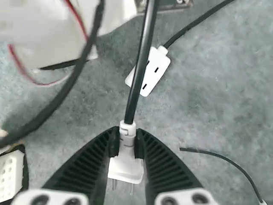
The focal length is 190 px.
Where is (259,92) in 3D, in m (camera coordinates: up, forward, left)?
(0.012, 0.226, -0.139)

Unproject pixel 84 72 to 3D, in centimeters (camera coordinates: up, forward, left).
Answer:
(3.6, 22.3, 6.5)

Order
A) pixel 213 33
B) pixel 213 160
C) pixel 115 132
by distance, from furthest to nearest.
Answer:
pixel 213 160 > pixel 213 33 > pixel 115 132

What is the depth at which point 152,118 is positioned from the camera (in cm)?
23.1

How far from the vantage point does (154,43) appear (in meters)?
0.218

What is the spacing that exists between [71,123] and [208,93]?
0.168 metres

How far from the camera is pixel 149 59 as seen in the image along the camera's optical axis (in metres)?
0.202

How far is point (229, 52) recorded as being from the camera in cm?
22.0

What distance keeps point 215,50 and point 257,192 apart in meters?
0.189

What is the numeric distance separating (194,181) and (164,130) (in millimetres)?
151

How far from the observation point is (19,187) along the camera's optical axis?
9.26 inches

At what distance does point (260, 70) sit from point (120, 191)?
22.4cm

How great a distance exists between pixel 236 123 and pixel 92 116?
0.568ft

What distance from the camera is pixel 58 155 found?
0.239 m

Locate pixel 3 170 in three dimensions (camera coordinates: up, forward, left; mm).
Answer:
(-80, 226, 162)

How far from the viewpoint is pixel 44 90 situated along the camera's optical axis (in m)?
0.226

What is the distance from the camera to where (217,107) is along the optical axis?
22.9 cm

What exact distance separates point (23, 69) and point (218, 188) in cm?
27.7

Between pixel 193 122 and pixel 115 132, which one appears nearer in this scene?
pixel 115 132

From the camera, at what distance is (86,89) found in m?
0.226

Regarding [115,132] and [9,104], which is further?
[9,104]

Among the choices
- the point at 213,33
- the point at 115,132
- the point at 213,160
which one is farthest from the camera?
the point at 213,160

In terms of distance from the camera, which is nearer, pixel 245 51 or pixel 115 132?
pixel 115 132
